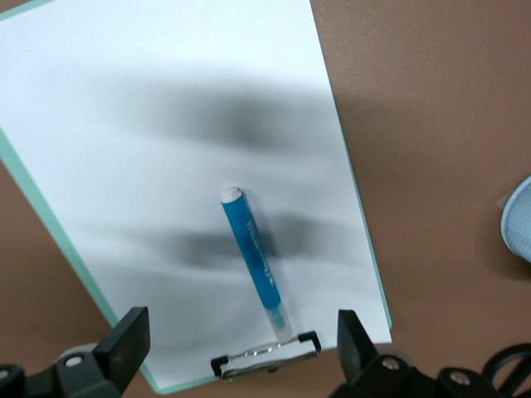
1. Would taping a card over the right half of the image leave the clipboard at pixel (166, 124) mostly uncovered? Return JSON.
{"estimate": "yes"}
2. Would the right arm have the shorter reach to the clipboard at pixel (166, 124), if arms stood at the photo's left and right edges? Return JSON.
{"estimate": "no"}
